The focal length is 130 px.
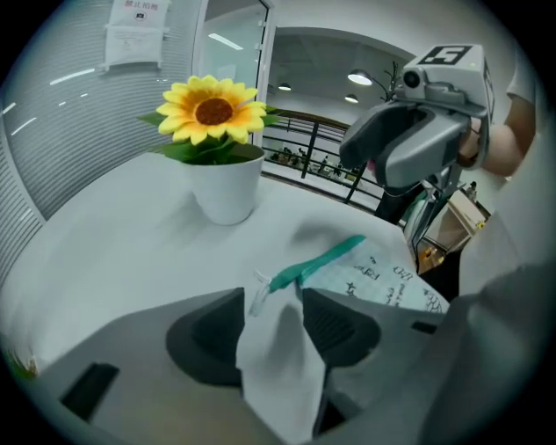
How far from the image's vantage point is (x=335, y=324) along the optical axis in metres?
0.058

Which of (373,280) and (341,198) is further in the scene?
(341,198)

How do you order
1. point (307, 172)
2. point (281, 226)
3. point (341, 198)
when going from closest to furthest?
1. point (281, 226)
2. point (341, 198)
3. point (307, 172)

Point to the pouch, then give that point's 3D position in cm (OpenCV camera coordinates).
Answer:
(382, 282), at (10.2, 5.8, 10.3)

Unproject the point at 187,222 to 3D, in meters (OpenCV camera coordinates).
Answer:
(-0.136, 0.001, 0.176)

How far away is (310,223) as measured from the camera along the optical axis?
21.6 cm

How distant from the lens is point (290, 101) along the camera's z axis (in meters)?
2.439

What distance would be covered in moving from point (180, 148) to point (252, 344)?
179mm

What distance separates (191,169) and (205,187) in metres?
0.024

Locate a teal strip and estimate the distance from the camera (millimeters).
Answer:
(322, 259), 144 millimeters

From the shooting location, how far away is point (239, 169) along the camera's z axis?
0.391ft

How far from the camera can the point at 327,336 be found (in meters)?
0.063

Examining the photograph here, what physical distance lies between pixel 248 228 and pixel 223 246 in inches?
1.76

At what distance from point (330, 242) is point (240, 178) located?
155 mm

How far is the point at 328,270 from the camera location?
5.14 inches

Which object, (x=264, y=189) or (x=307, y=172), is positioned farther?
(x=307, y=172)

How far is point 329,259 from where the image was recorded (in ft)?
0.470

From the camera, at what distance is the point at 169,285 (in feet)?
0.369

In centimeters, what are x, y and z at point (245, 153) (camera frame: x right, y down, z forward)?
(-4.8, -10.4, 18.3)
